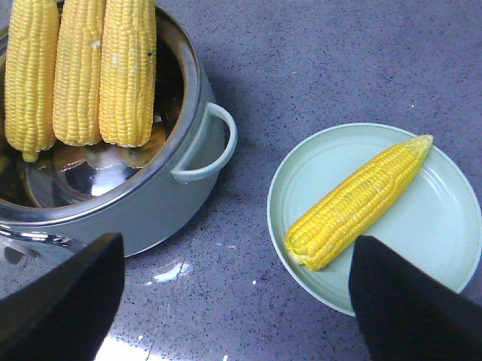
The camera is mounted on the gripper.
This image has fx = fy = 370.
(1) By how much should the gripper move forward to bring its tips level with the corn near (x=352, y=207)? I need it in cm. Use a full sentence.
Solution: Along the tool axis, the corn near (x=352, y=207) sits beyond the tool tip by 20.2cm.
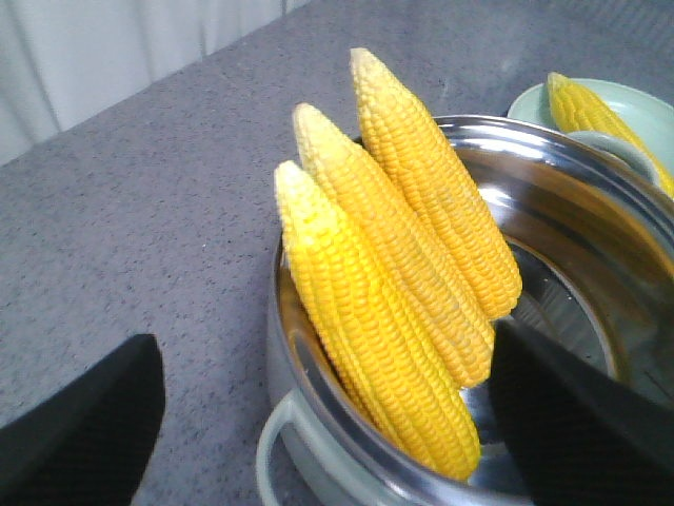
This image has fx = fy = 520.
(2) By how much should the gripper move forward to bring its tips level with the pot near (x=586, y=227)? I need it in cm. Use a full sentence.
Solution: Along the tool axis, the pot near (x=586, y=227) sits beyond the tool tip by 21.0cm.
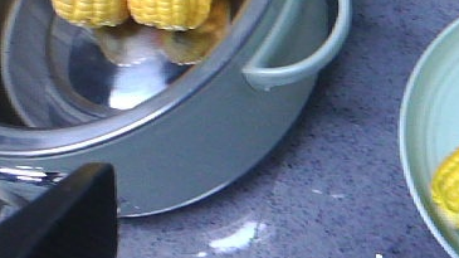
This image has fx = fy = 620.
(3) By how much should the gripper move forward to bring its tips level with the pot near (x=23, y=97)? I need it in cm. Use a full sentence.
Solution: Along the tool axis, the pot near (x=23, y=97) sits beyond the tool tip by 26.2cm.
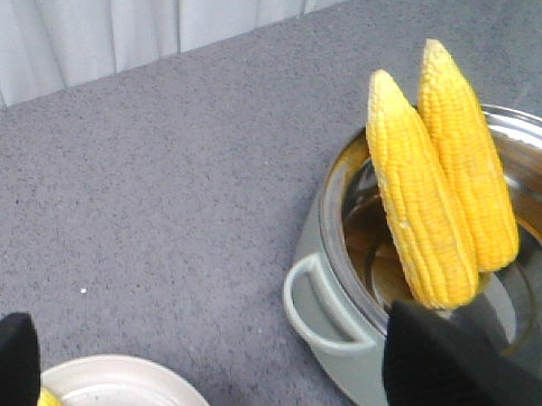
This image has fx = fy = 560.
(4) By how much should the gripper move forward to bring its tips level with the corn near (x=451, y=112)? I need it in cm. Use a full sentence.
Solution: Along the tool axis, the corn near (x=451, y=112) sits beyond the tool tip by 29.9cm.
